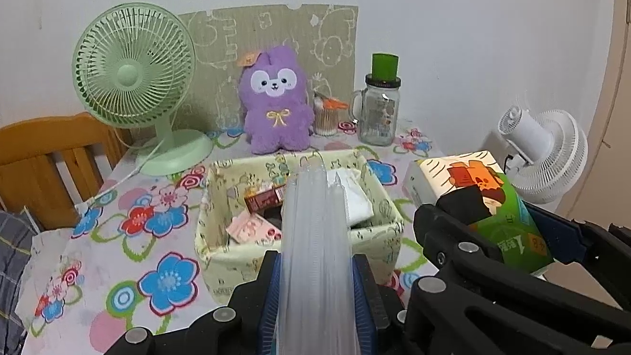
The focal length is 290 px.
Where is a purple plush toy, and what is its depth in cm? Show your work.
Position in the image: (273, 86)
Edges: (244, 105), (306, 95)
Span in pixels = √((306 - 244)² + (105 - 95)²) = 63 px
True span ≈ 12.5 cm
Distance from the camera = focal length × true span / span in pixels = 290 × 12.5 / 63 = 57.5 cm
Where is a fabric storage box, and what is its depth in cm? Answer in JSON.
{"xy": [228, 264], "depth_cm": 24.2}
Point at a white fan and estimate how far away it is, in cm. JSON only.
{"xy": [549, 141], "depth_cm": 60.2}
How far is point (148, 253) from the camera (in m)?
0.35
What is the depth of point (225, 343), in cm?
6.6
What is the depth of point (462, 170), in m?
0.13
